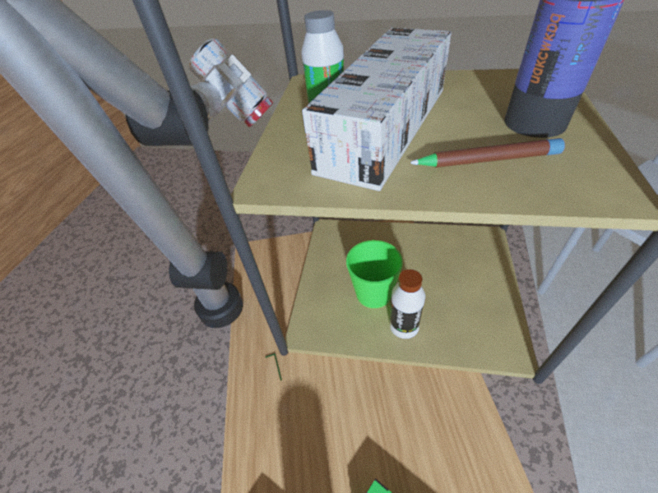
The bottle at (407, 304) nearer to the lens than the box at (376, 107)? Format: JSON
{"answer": false}
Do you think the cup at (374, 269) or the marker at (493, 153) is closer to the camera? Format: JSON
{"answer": "marker"}
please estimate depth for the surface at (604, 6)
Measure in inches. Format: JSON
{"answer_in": 11}
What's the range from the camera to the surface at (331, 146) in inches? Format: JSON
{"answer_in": 12}
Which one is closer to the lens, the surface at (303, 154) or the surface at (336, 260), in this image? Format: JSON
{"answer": "surface at (303, 154)"}
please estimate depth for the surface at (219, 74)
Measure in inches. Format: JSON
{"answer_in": 19}
